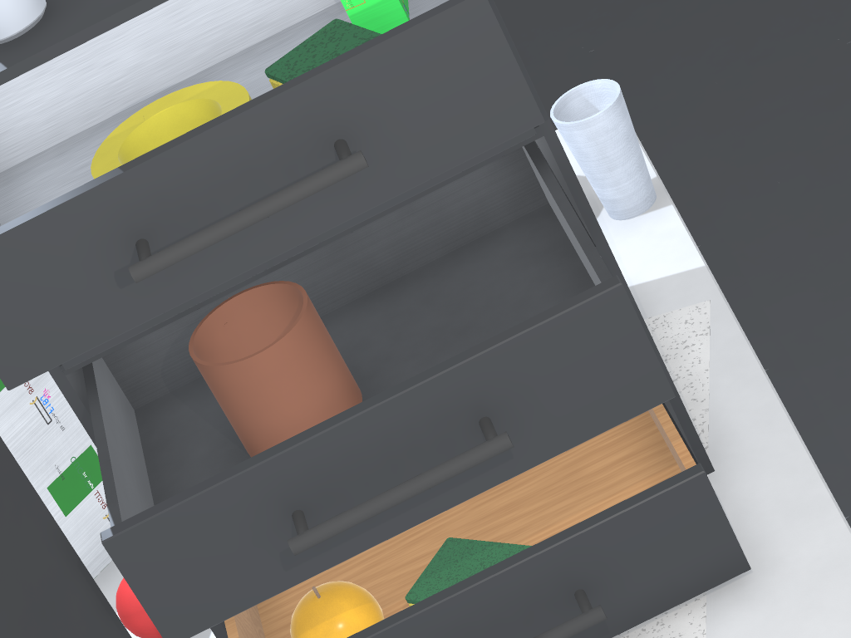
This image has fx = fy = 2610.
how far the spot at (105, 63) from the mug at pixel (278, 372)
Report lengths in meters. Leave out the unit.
0.25
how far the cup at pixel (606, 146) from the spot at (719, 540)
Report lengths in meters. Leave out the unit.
0.53
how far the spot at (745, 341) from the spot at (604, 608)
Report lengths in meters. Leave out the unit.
0.34
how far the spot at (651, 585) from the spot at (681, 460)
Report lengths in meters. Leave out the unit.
0.09
